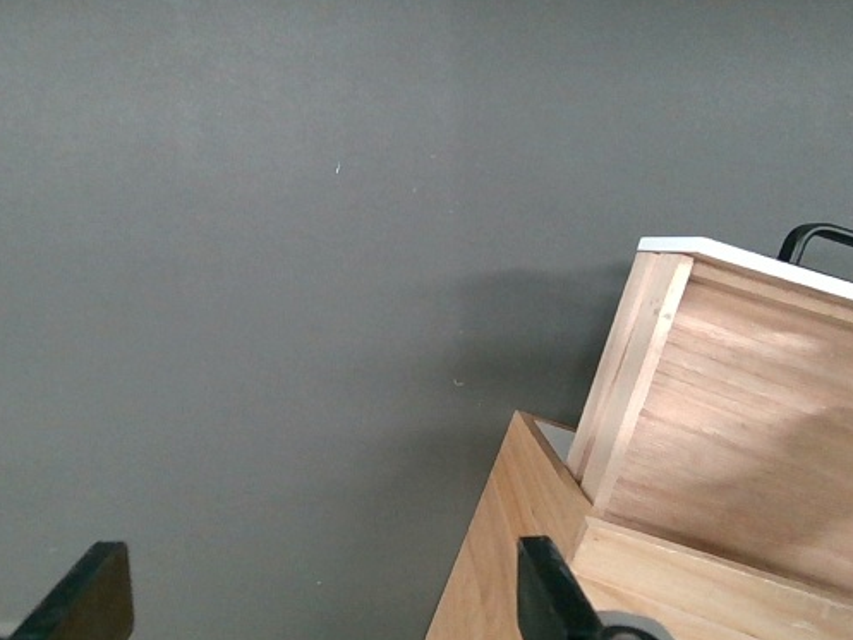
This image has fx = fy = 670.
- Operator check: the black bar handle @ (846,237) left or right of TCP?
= right
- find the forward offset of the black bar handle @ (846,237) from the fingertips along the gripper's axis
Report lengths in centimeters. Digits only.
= 23.8
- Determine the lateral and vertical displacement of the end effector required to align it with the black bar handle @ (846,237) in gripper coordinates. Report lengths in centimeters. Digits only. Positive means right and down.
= (29.4, -9.8)
